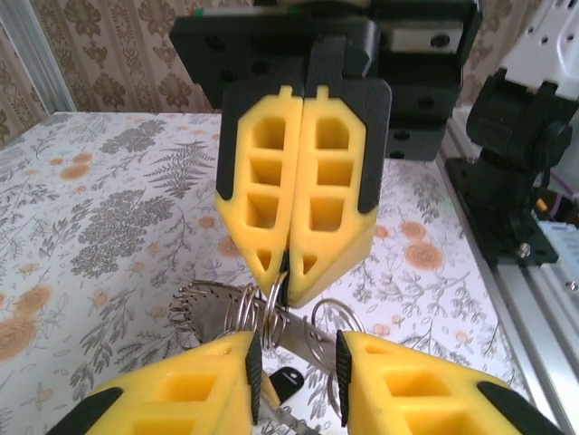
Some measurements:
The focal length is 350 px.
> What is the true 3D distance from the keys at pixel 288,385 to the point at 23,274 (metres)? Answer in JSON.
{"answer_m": 0.305}
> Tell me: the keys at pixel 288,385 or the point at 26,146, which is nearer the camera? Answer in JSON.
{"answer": "keys at pixel 288,385"}
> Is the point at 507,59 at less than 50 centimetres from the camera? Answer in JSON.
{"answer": true}
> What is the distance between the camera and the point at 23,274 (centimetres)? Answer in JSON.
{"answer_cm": 36.6}
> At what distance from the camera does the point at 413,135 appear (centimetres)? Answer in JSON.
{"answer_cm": 14.4}
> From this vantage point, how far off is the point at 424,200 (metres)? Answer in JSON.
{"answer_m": 0.444}
